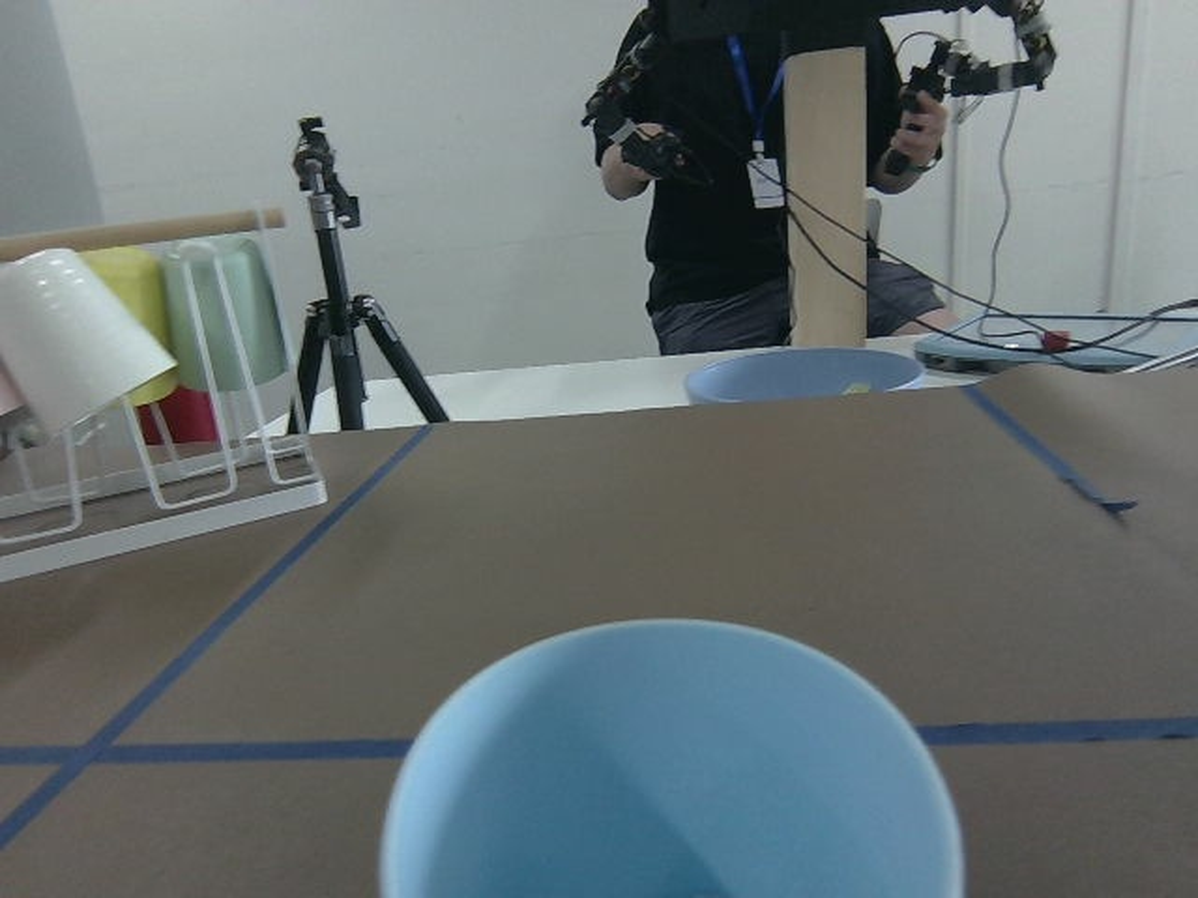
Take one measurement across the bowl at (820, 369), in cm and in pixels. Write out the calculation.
Physical size ≈ 19.7 cm
Opposite edges: (685, 381), (920, 364)
Size in the image = sqrt((920 - 685)^2 + (381 - 364)^2) = 236 px
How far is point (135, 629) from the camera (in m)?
0.396
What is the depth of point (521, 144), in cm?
237.4
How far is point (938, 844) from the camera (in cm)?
13.7
